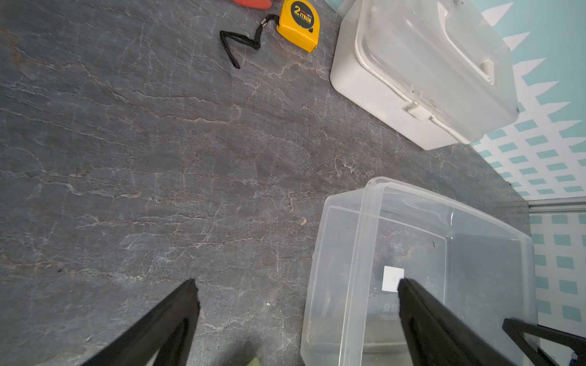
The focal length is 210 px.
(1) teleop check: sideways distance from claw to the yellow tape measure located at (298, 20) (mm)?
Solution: 3 millimetres to the right
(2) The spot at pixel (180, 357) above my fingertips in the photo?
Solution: no
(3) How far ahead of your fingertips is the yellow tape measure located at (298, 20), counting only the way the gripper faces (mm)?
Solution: 268 millimetres
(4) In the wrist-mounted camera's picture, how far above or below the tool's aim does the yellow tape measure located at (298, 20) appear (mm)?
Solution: 139 millimetres up
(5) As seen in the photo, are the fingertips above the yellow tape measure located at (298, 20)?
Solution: no
